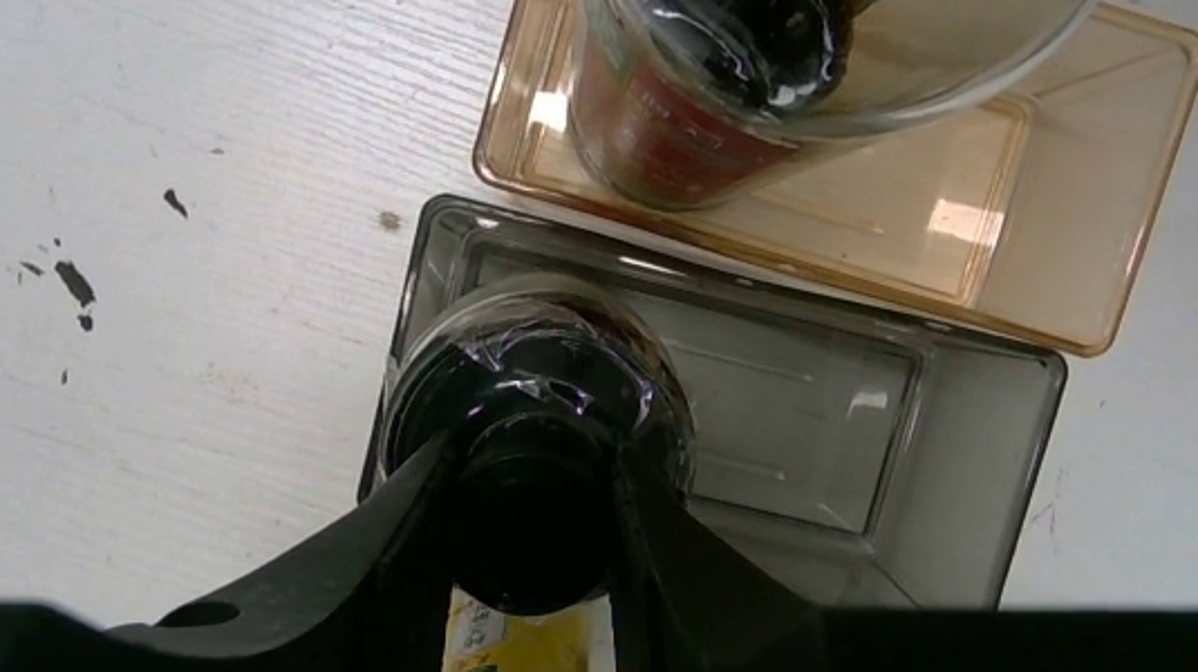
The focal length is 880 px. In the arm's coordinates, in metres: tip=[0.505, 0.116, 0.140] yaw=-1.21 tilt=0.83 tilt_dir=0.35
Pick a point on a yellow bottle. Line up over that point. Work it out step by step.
Yellow bottle: pixel (527, 668)
Where the gripper would land: (534, 455)
Gap right in the image ≈ -0.003 m
Gap up in the image ≈ -0.049 m
Image right, in the arm's axes = (cos(yaw), sin(yaw)) = (cos(-1.21), sin(-1.21)) = (0.353, -0.936)
Image up, in the arm's axes = (-sin(yaw), cos(yaw)) = (0.936, 0.353)
Move = gap right × image right + gap up × image up = -0.003 × (0.353, -0.936) + (-0.049) × (0.936, 0.353) = (-0.047, -0.014) m
New position = tip + move = (0.505, 0.116) + (-0.047, -0.014) = (0.458, 0.102) m
Distance to move = √((-0.047)² + (-0.014)²) = 0.049 m
Lined up before moving (within 0.02 m)? 0.049 ≥ 0.02, so no
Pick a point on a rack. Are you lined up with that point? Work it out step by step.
Rack: pixel (863, 437)
Where the gripper would land: (534, 455)
Gap right in the image ≈ 0.101 m
Gap up in the image ≈ -0.016 m (as if seen from straight overhead; perspective puts the point's pixel above the landing spot)
Image right, in the arm's axes = (cos(yaw), sin(yaw)) = (cos(-1.21), sin(-1.21)) = (0.353, -0.936)
Image up, in the arm's axes = (-sin(yaw), cos(yaw)) = (0.936, 0.353)
Move = gap right × image right + gap up × image up = 0.101 × (0.353, -0.936) + (-0.016) × (0.936, 0.353) = (0.021, -0.100) m
New position = tip + move = (0.505, 0.116) + (0.021, -0.100) = (0.526, 0.016) m
Distance to move = √(0.021² + (-0.100)²) = 0.102 m
Lined up (within 0.02 m)? 0.102 ≥ 0.02, so no
